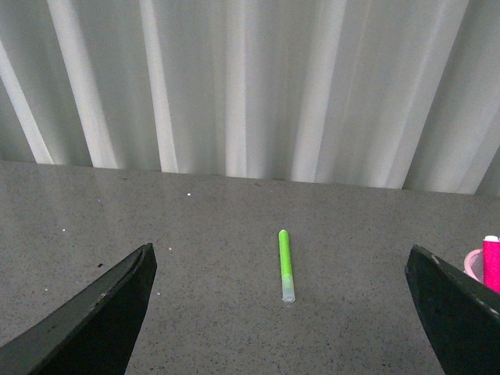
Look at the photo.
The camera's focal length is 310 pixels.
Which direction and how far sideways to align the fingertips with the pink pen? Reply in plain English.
Measured sideways from the fingers, the position of the pink pen is 26.9 cm to the right.
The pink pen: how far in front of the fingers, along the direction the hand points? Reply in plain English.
Along the gripper's pointing direction, the pink pen lies ahead of the fingertips by 20.0 cm.
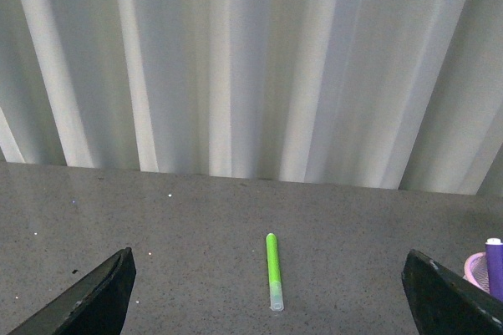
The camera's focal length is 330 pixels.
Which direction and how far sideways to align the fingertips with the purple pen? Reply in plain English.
Measured sideways from the fingers, the position of the purple pen is 26.9 cm to the right.
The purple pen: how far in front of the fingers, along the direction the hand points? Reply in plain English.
Along the gripper's pointing direction, the purple pen lies ahead of the fingertips by 19.8 cm.
